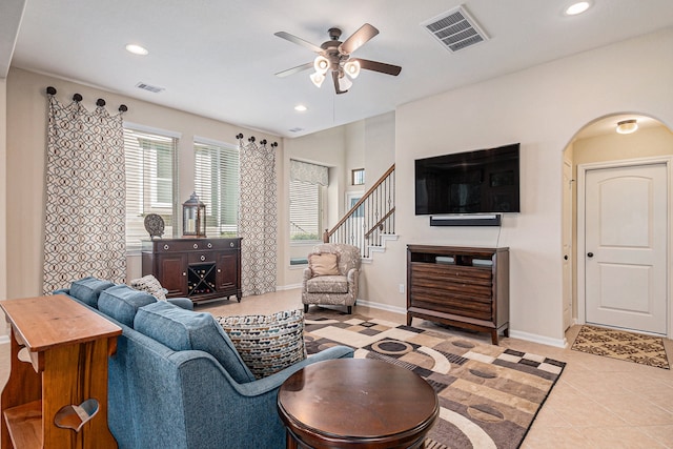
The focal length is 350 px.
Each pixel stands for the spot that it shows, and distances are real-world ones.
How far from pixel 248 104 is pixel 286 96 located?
2.22 ft

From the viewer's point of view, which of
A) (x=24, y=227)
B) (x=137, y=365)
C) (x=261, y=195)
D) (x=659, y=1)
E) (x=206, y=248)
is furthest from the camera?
(x=261, y=195)

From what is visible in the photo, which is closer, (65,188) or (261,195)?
(65,188)

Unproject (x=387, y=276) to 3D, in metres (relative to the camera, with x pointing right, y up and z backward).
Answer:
(0.74, -0.75, -5.12)

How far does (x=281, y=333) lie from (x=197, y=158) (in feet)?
16.0

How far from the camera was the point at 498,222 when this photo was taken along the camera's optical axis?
3975 millimetres

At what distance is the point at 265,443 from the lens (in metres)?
1.37

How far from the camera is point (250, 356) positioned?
1495mm

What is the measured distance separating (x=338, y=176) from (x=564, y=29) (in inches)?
227

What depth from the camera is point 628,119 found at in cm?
384

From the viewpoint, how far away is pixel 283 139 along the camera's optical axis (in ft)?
22.4

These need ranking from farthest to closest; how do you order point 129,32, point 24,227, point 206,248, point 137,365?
point 206,248 → point 24,227 → point 129,32 → point 137,365

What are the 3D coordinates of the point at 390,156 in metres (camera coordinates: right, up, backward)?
(1.02, 1.29, -6.64)

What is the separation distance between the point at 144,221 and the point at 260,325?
4099mm

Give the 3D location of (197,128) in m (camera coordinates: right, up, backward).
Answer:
(-2.20, 1.51, -5.55)

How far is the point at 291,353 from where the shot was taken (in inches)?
62.1

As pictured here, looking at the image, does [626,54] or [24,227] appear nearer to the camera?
[626,54]

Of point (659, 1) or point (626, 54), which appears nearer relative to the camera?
point (659, 1)

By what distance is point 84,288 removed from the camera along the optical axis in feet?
6.86

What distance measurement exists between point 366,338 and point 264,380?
2.52 meters

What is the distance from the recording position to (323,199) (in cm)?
852

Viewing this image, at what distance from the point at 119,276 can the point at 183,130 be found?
2302 millimetres

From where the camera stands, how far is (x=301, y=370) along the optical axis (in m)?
1.50
